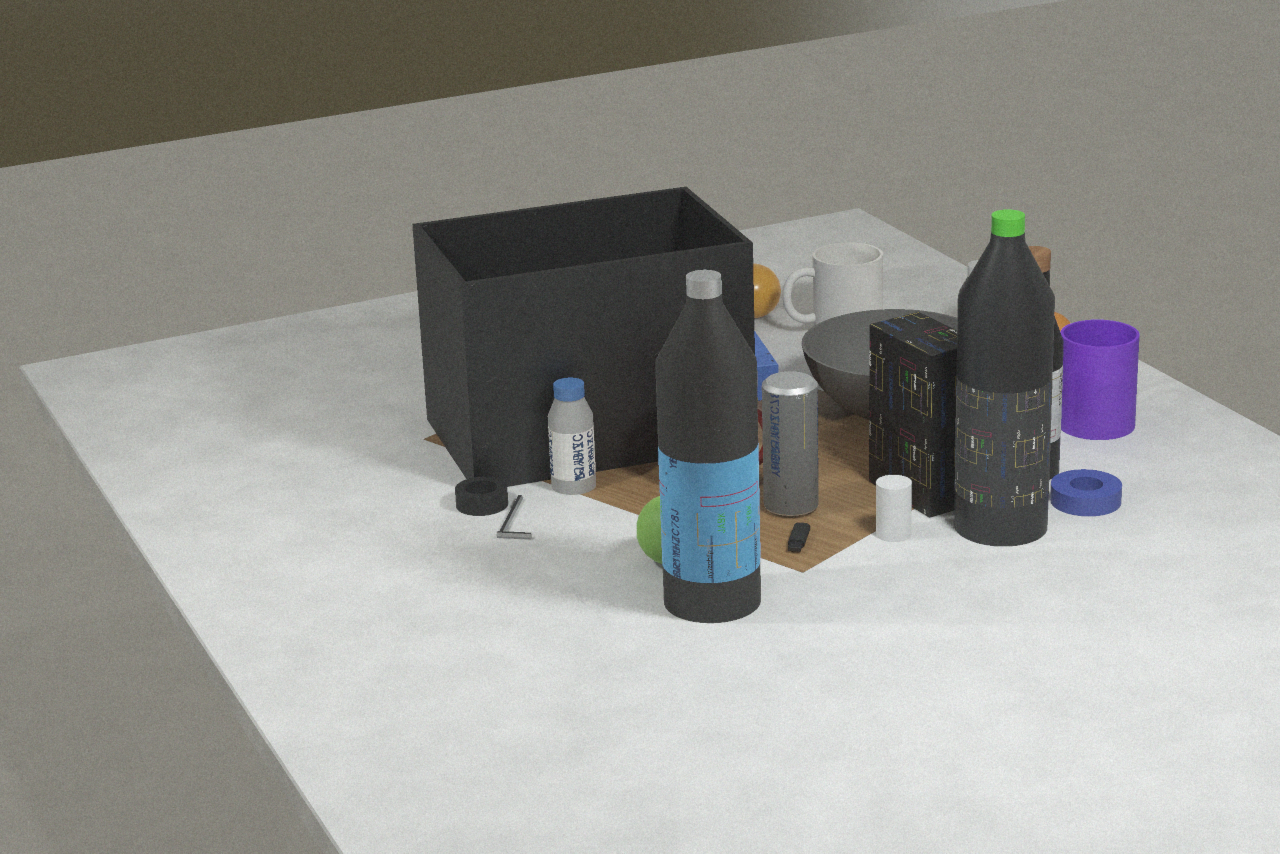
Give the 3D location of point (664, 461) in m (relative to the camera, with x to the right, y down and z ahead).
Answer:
(0.021, 0.030, 2.150)

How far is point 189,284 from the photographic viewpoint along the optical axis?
576.4 cm

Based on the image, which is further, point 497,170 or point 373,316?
point 497,170

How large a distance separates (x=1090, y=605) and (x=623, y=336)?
1.799ft

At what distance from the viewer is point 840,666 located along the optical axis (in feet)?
6.912

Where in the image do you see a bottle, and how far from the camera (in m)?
[708, 461], 2.125 m

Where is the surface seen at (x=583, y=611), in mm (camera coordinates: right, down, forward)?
(-51, 166, 2217)

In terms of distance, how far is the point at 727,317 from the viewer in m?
2.111

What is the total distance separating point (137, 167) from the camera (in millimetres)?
6641

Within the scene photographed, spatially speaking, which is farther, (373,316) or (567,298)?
(373,316)

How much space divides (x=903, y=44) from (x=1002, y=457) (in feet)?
17.788

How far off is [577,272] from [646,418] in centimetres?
17.8

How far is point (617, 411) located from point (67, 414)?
2.084ft

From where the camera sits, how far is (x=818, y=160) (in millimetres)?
6479

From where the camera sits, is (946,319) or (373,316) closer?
(946,319)

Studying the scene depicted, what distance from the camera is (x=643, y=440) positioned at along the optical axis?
2.499 metres

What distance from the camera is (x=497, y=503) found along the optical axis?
241.1 cm

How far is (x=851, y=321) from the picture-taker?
8.780 feet
